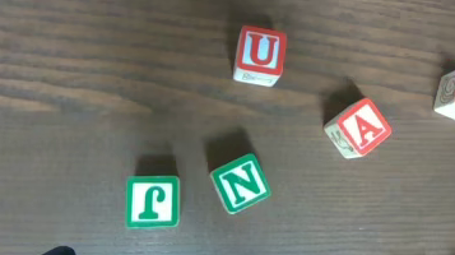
> Which way, leftward or rightward in the camera's view, must the green-faced cube seen at 152,189 be slid to knock into the red-lettered cube seen at 358,129?
rightward
> After rotating the photo 90 degrees counterclockwise, is the green-faced cube seen at 152,189 higher or lower than the red-bordered cube seen at 261,42?
lower
> Does nudging the red-lettered cube seen at 358,129 on its right side, as the camera sees it, move it farther or closer, relative to the red-bordered cube seen at 261,42?
closer
